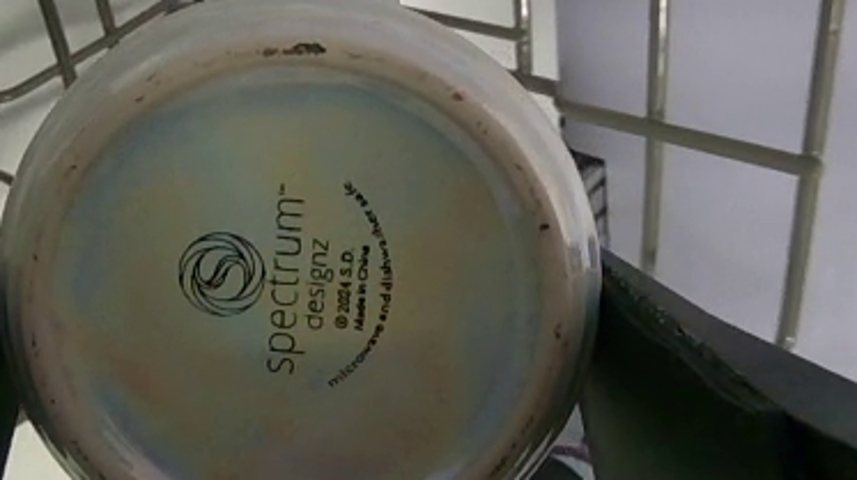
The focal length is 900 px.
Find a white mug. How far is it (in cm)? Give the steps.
Pixel: (302, 258)
Opposite edges: (2, 320), (523, 89)
Span in the image = √((523 - 2)² + (320 - 89)²) = 570 px
Physical span ≈ 7.4 cm
Distance = focal length · physical span / span in the image = 900 · 7.4 / 570 = 11.7 cm
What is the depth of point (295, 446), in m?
0.121
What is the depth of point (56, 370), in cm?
11.7
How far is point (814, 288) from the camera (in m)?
0.624
